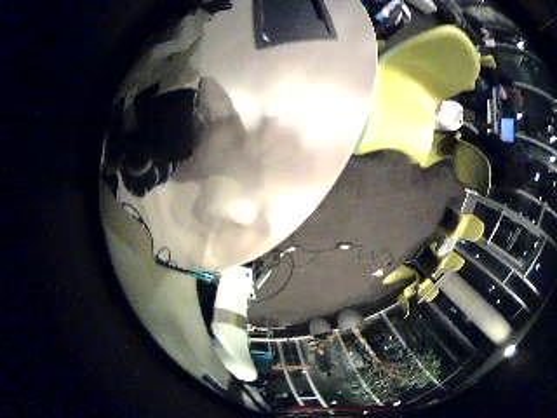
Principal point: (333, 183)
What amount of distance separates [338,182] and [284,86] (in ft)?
3.033

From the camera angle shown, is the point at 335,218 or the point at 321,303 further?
the point at 321,303

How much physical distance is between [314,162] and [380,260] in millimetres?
1960

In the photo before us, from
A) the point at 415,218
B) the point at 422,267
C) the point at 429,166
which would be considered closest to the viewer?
the point at 429,166

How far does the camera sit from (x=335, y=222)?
1179mm

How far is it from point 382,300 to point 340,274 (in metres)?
2.207

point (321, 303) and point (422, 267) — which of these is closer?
point (321, 303)

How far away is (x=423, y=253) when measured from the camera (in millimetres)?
2182

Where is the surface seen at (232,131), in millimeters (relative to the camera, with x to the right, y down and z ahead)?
(-146, -75, 149)

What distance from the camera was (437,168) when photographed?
4.788 feet

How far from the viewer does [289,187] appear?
0.203 metres

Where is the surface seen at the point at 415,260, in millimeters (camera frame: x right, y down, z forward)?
(1575, 1480, 2052)

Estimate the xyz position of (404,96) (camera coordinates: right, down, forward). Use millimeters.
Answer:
(352, -435, 523)

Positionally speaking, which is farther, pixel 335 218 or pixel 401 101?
pixel 335 218

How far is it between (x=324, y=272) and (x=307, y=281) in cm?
25.6

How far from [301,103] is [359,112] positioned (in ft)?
0.315

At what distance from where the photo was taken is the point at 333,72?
0.168 m

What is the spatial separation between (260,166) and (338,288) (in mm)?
2110

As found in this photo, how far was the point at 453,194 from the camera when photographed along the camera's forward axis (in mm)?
1855

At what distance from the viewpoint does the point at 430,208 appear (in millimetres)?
1667

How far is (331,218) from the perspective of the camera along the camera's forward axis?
1.156m

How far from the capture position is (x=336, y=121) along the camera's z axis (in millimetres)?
196

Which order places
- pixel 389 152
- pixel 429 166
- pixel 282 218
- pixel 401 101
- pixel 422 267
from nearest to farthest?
pixel 282 218, pixel 401 101, pixel 389 152, pixel 429 166, pixel 422 267
